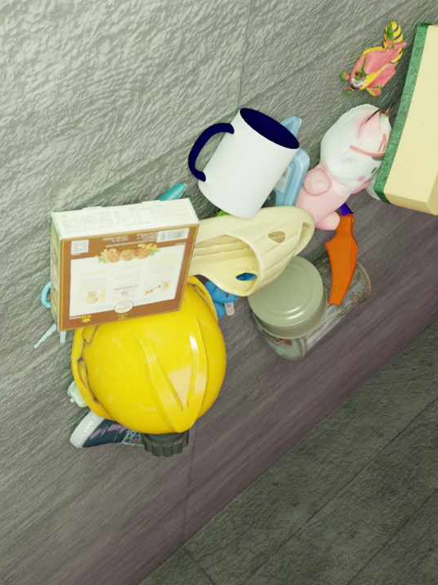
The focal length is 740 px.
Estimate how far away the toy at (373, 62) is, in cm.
94.6
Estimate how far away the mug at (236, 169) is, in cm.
83.7
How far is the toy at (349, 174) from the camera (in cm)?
105.6
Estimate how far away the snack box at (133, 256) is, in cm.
78.4
